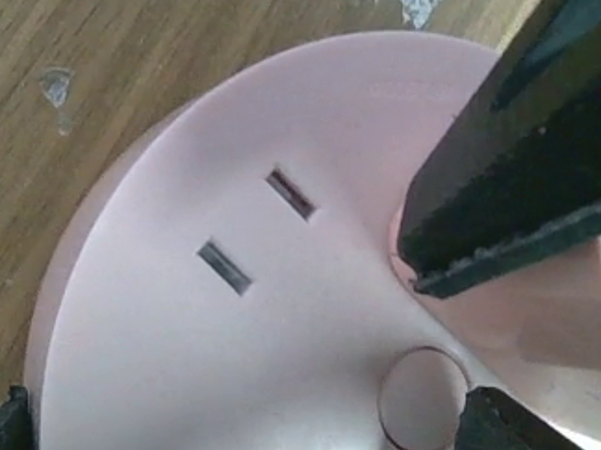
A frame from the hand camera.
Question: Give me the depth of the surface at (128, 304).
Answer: approx. 8.4 centimetres

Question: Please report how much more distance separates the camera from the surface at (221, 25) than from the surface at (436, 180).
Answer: approx. 5.3 centimetres

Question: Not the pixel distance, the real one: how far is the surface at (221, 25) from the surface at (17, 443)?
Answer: approx. 7.2 centimetres

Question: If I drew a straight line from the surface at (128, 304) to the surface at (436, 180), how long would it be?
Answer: approx. 3.9 centimetres

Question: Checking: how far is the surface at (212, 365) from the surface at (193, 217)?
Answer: approx. 1.8 centimetres

